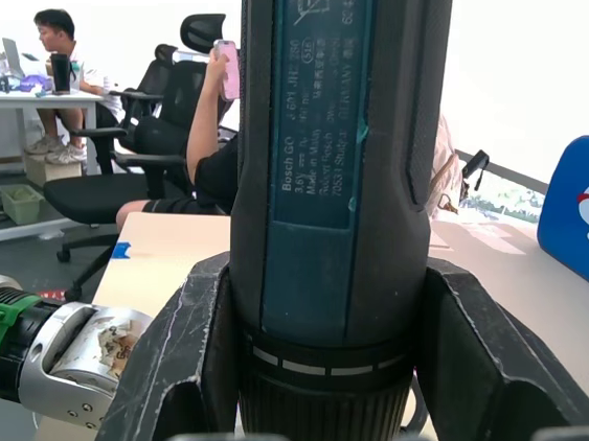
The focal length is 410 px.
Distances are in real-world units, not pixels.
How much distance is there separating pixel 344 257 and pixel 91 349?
189mm

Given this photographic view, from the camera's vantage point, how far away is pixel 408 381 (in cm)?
8.1

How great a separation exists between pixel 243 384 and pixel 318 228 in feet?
0.122

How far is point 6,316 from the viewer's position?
20.8 cm

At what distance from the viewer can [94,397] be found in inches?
7.71

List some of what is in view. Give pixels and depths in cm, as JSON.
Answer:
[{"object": "electric screwdriver", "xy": [339, 179], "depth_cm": 6.1}]

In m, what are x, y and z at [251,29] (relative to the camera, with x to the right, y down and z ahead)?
(-0.006, -0.029, 0.061)

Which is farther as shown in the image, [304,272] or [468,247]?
[468,247]

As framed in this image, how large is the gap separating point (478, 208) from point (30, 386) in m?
1.176

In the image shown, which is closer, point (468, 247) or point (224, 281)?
point (224, 281)

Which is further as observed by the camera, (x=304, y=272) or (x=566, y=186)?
(x=566, y=186)

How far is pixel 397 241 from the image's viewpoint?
65 millimetres

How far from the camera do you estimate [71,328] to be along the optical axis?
21.4 cm

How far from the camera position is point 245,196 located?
0.221 feet

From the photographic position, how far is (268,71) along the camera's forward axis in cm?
6.0

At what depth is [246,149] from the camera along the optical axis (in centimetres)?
6.6

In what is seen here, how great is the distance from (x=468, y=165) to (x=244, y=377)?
120.3 centimetres

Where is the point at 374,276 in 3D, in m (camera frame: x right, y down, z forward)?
(0.013, 0.009, 0.065)
